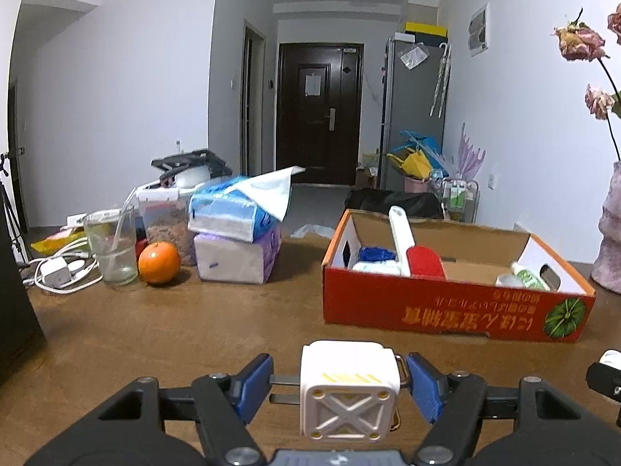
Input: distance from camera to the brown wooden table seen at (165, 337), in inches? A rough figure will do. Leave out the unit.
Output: 13
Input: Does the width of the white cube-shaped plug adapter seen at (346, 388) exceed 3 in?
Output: No.
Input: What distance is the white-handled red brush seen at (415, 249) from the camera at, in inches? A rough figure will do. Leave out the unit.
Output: 17
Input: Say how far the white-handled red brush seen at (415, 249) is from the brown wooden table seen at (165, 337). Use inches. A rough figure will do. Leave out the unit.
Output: 13
